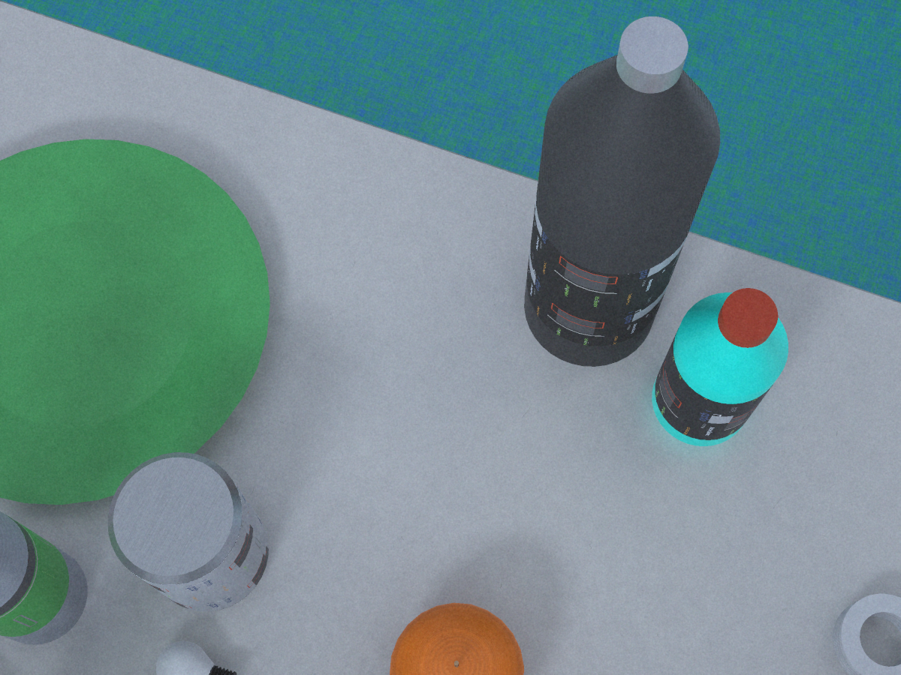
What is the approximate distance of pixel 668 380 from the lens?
769 millimetres

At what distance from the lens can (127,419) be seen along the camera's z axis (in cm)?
82.4

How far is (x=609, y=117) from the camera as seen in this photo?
0.593 meters

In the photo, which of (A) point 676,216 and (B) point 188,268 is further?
(B) point 188,268

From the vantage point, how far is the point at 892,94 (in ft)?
5.352

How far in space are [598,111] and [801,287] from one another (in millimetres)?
318

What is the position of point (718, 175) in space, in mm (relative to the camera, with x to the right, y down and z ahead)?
(337, -204, 1594)

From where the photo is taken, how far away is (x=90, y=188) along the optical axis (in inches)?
34.52

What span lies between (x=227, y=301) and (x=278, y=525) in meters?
0.154

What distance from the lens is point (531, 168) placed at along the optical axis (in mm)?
1600

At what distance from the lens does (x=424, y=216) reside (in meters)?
0.879

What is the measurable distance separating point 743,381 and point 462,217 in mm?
252

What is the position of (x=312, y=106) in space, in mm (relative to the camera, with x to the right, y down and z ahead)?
(-99, -165, 910)

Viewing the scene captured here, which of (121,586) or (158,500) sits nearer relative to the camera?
(158,500)

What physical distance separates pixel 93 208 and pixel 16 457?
18.1cm

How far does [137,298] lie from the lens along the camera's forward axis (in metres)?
0.855

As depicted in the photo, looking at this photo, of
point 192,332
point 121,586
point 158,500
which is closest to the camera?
point 158,500

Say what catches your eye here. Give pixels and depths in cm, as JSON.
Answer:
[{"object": "bottle", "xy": [719, 367], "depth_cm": 71.0}]
